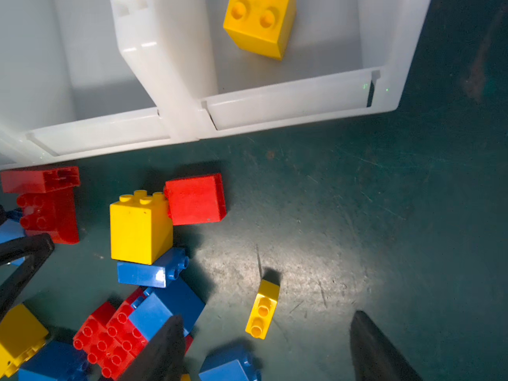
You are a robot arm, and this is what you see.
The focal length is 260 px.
1. Answer right or left: where is the blue cube at column 156, row 275 relative to the blue brick at column 53, row 377 in the photo?
right
2. left or right: which way does the blue brick at column 53, row 377 go to reach the yellow brick at column 141, row 221?
right
3. Quick question: up or down in the image to get the gripper closer to the blue brick at column 53, row 377?
down
4. On screen, must the blue cube at column 156, row 275 move down or up to reach the blue brick at column 53, row 377?
down
5. In image coordinates, must the yellow brick at column 141, row 221 move up or down to reach the blue brick at column 53, row 377?
down
